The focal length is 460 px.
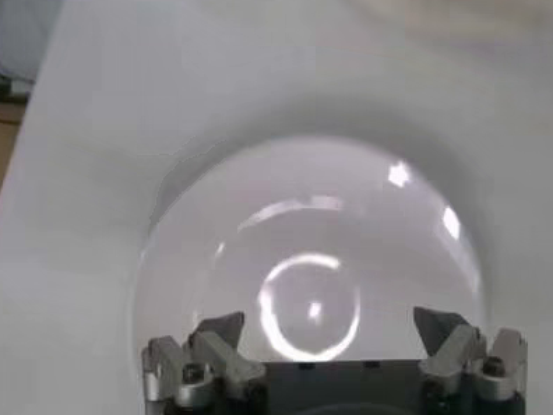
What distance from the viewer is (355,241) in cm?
41.9

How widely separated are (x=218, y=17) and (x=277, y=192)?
16.3cm

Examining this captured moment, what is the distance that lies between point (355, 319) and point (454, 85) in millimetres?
241

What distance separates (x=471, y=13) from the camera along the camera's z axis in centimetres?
42.8

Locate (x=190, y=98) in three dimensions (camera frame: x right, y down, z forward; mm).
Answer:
(-75, -96, 418)

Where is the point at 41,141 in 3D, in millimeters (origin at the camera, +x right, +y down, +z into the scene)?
(-199, -55, 412)

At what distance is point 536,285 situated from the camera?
435mm

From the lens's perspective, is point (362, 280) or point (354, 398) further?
point (362, 280)

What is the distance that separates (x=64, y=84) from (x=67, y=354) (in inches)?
9.17

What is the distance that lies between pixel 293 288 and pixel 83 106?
0.242 meters

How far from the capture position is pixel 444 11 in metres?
0.427

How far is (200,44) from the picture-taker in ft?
1.371

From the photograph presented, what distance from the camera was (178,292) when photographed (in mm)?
406

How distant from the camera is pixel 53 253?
413 millimetres

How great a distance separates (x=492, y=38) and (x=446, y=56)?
0.051 m

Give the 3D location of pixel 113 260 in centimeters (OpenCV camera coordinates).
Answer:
(-14.1, 4.7, 41.6)

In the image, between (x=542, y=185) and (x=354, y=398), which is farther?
(x=542, y=185)

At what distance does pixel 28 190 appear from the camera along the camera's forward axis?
1.349ft

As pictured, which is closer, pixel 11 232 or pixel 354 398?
pixel 354 398

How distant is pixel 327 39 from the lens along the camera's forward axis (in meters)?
0.423

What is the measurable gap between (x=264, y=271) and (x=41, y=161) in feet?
0.699
